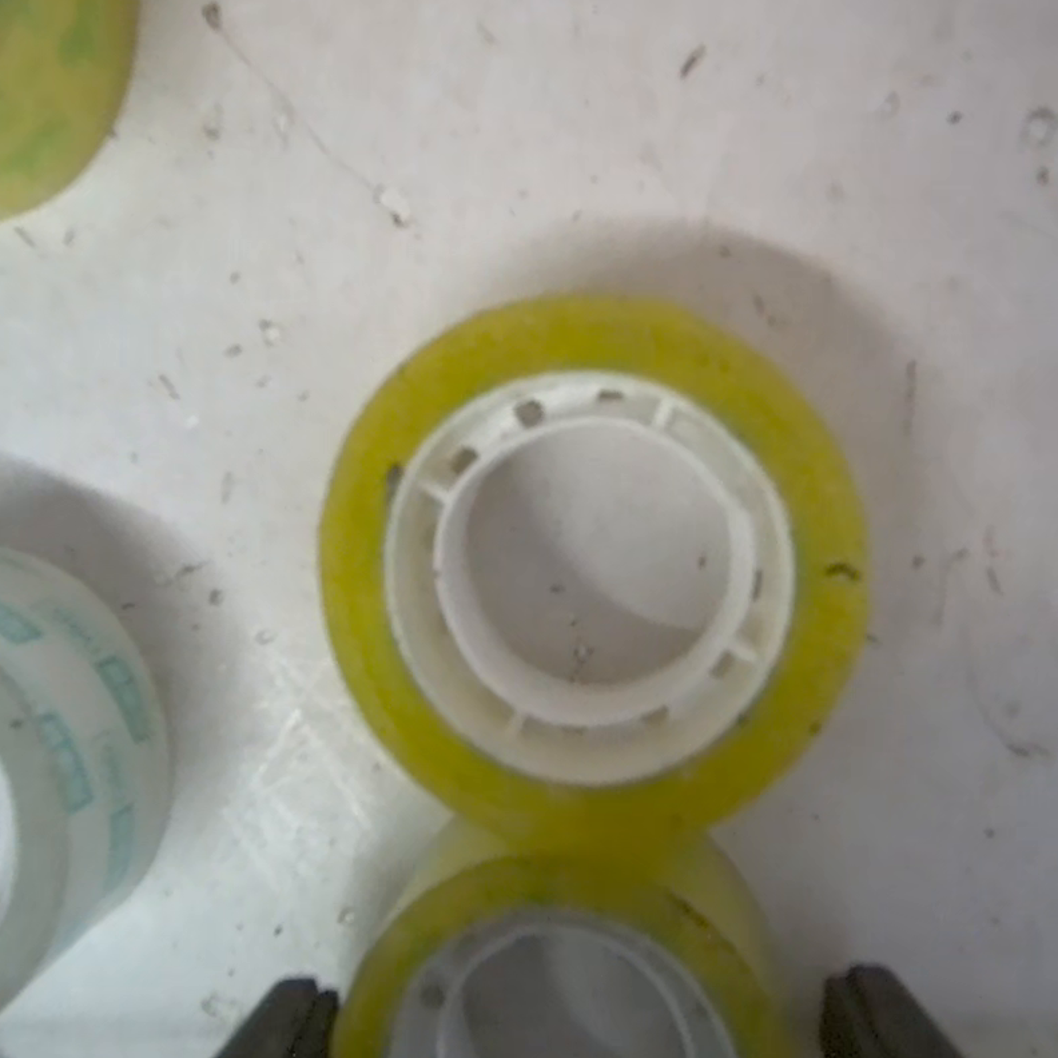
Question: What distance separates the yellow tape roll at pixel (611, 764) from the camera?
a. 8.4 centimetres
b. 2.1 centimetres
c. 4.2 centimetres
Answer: a

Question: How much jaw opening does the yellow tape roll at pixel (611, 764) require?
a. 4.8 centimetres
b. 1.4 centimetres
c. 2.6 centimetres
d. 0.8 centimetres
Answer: a

